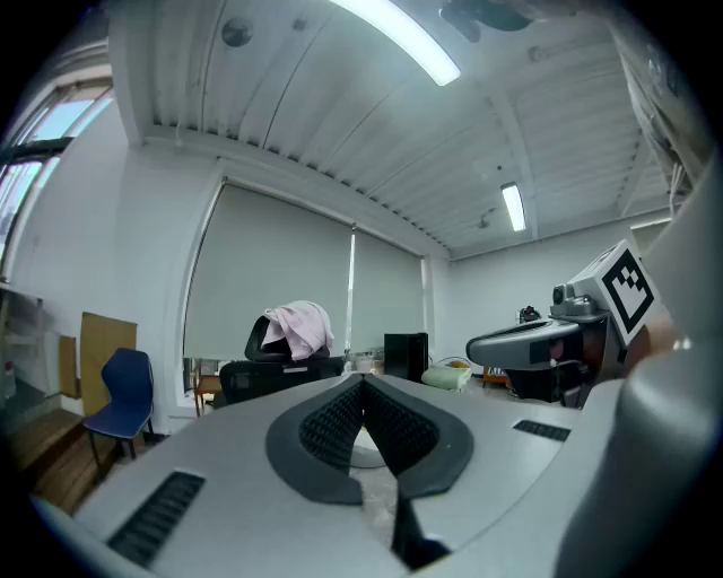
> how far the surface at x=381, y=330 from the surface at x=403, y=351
60.4 centimeters.
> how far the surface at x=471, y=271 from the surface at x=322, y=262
324.0 centimeters.
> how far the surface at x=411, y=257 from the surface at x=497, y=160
214.5 centimeters.
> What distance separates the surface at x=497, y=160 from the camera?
137.5 centimeters.
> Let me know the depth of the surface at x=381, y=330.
248.5 centimeters.
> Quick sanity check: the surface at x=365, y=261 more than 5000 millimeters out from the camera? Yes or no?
No.
